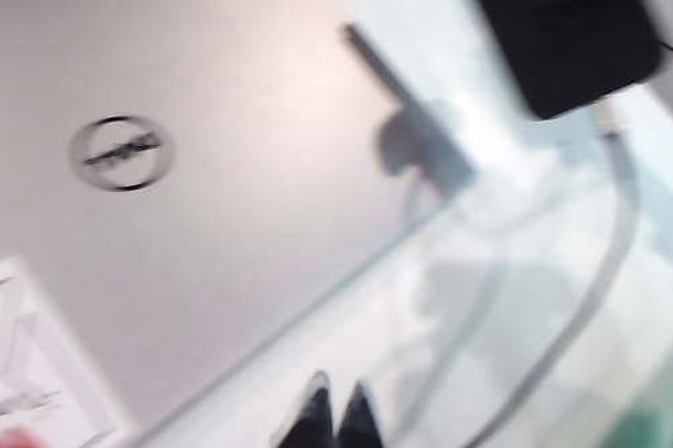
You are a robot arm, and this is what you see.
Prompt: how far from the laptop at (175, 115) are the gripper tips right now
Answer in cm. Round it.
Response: approx. 25cm

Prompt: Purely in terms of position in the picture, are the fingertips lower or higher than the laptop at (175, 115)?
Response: lower

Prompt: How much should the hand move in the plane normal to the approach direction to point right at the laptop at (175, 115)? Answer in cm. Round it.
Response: left by 11cm, down by 5cm

